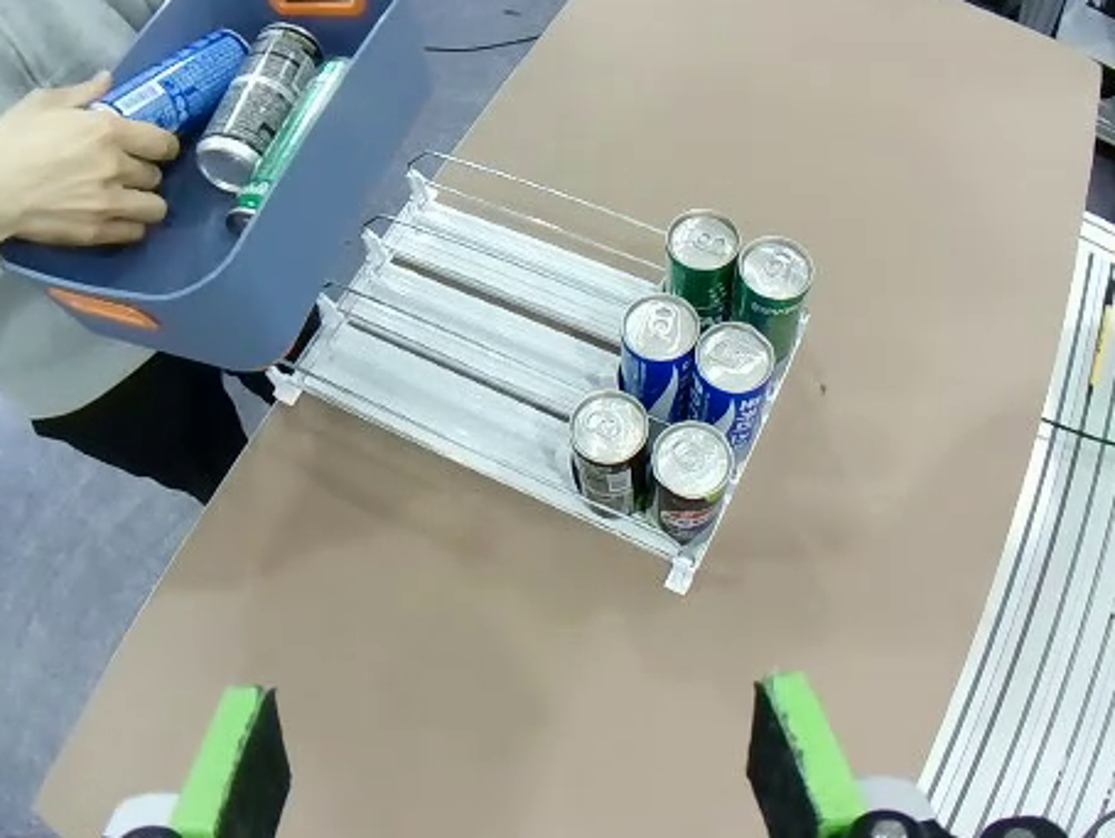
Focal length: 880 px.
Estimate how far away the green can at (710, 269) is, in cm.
61.3
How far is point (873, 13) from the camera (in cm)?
86.4
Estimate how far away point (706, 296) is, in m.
0.611
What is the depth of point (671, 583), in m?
0.630
